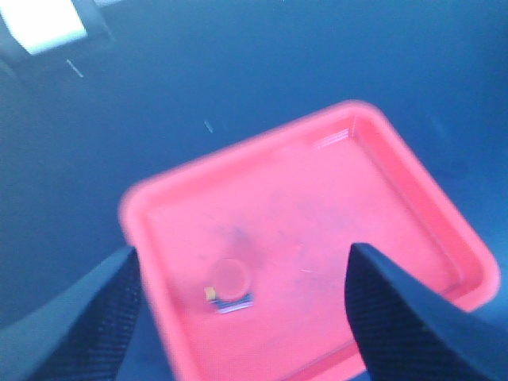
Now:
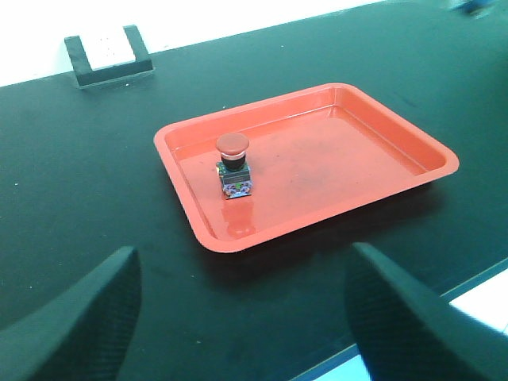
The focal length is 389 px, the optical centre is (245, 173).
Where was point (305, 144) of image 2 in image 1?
[313, 211]
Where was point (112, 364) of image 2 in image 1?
on the gripper
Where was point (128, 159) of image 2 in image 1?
[94, 231]
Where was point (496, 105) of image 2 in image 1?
out of view
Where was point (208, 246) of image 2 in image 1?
out of view
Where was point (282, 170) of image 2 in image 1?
[287, 260]
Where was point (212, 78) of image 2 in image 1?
[192, 67]
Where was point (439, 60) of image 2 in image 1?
[482, 45]
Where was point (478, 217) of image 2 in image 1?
out of view
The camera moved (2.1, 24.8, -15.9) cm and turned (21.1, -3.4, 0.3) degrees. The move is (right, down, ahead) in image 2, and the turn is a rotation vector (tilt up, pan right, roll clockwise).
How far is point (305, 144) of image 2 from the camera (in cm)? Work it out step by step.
In image 1: (313, 211)
Lens distortion: small
With the camera's turn undone = (313, 211) rotated by (-21.1, 3.4, -0.3) degrees = (347, 370)
Shift in y = 370 − 144 = 226 px
Pixels from centre = 370 − 173 = 197 px
Depth = (focal length × move down − pixels from centre × move ahead) / shift = (389 × 24.8 − 197 × (-15.9)) / 226 = (9647.2 − (-3132.3)) / 226 = 12779.5 / 226 = 56.5 cm
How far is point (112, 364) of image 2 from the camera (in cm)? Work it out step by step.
In image 1: it moves with the camera, so can't triangulate
Estimated depth ≈ 9.7 cm
